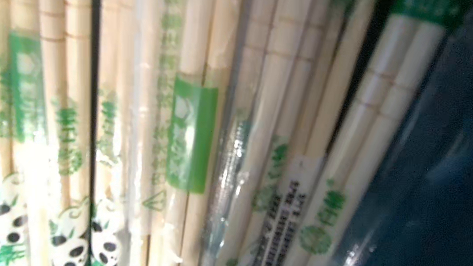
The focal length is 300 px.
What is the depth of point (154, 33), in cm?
7.3
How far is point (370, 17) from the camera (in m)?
0.069
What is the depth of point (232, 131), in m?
0.078
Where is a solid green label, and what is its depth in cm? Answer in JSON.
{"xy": [194, 105], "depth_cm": 7.7}
